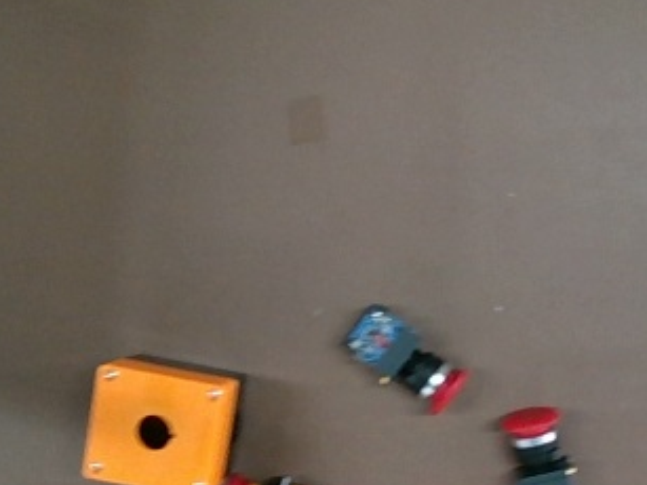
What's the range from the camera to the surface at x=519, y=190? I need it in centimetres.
53.7
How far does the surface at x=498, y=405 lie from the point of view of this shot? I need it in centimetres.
53.5
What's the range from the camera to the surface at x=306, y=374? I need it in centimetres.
55.2
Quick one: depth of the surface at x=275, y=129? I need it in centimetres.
55.8
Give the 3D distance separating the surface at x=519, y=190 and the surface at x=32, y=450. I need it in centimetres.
37.5
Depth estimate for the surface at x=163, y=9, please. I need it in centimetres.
56.9
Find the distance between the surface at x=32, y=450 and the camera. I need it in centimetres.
57.3
